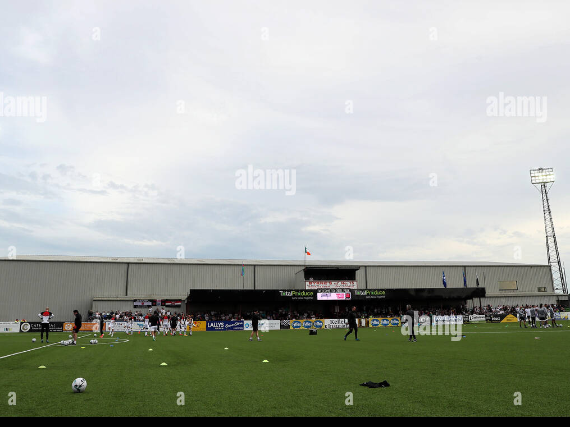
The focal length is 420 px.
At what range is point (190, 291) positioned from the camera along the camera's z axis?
5974cm

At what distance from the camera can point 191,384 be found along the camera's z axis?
10228 millimetres

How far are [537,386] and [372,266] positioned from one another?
65.0 metres

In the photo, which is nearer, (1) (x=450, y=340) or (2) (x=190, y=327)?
(1) (x=450, y=340)

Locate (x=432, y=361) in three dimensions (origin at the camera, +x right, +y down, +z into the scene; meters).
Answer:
(4.98, 5.04, 14.71)

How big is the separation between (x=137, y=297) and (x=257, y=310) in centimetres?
1806

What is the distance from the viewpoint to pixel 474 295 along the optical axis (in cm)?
6983

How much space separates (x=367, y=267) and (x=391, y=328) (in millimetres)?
25399

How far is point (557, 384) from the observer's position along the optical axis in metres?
9.75

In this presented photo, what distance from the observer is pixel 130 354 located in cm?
1901

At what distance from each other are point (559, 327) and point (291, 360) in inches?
1263

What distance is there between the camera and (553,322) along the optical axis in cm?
3878

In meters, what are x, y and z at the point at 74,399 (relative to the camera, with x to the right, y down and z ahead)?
(-4.21, 3.73, 8.32)

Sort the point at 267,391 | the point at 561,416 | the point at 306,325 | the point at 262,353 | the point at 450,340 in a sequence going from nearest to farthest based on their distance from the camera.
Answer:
the point at 561,416 < the point at 267,391 < the point at 262,353 < the point at 450,340 < the point at 306,325

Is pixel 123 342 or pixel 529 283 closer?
pixel 123 342

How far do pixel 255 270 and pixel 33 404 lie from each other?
6216 centimetres

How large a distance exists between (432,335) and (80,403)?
29.3m

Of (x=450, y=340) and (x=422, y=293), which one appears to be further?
(x=422, y=293)

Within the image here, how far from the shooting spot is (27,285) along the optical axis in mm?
57794

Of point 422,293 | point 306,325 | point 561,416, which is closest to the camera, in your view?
point 561,416

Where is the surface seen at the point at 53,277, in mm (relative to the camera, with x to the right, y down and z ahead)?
(-32961, 9150, 58923)

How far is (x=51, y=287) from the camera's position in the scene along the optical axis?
58.6m
